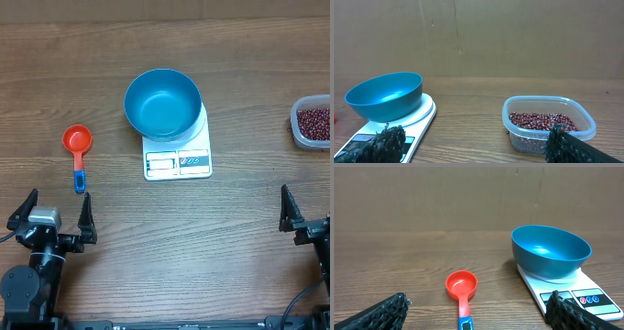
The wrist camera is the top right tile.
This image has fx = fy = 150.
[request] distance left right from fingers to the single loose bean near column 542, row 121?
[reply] It's 5.3 inches to the right.
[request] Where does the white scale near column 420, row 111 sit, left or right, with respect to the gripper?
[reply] The answer is left.
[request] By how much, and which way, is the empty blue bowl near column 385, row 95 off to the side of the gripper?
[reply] Looks like 10.6 inches to the left.
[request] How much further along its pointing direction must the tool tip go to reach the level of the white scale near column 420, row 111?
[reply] Roughly 9.1 inches.
